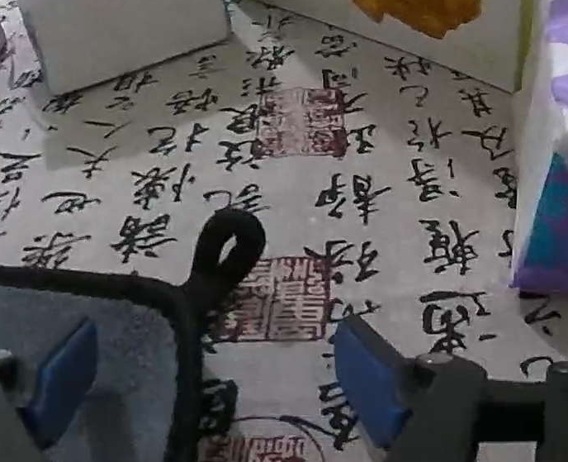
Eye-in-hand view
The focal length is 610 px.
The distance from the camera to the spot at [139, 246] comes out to 21.5 centimetres.
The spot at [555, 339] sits 16.7 centimetres from the camera.
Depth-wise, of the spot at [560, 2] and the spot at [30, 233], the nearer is the spot at [560, 2].
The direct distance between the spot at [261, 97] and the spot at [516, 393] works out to 20.9 centimetres.
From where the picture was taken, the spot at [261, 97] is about 27.4 centimetres away.
